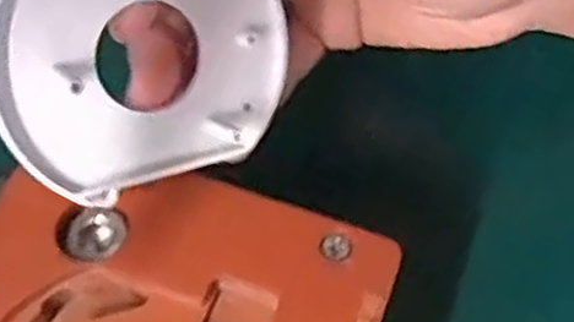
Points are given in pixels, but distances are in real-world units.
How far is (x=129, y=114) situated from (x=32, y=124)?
22mm

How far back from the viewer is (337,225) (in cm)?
21.7

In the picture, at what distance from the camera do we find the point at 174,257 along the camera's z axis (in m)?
0.214

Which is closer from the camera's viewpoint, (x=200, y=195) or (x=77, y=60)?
(x=77, y=60)

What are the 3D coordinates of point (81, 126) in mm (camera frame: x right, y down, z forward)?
(-46, -8, 198)

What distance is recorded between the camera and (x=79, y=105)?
197 millimetres

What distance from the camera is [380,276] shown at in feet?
0.686

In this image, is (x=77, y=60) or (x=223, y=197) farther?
(x=223, y=197)

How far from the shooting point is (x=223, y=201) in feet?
0.719

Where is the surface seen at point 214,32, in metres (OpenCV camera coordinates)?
(-0.017, -0.031, 0.210)

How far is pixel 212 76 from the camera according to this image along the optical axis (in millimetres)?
213

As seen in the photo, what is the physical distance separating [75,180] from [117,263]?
0.025m

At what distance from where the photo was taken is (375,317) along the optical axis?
0.672ft

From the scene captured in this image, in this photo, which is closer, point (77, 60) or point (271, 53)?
point (77, 60)

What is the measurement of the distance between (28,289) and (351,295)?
77 mm

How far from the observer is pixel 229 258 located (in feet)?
0.703

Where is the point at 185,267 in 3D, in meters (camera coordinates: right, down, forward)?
(-0.024, 0.026, 0.213)

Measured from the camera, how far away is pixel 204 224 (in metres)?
0.217

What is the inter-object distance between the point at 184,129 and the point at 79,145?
0.025m

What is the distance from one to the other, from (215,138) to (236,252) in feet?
0.094
